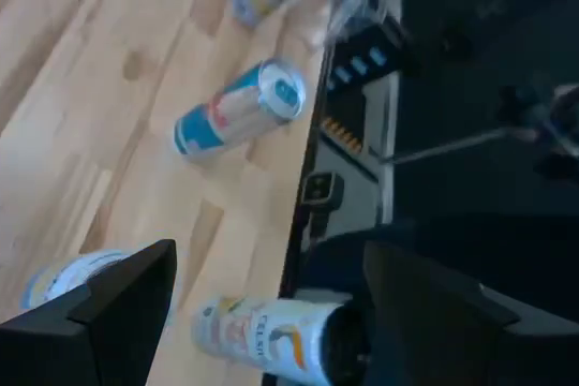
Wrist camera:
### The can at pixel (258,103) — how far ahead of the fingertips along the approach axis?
Roughly 17.8 cm.

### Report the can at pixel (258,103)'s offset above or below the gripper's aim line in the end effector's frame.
Up by 3.1 cm.

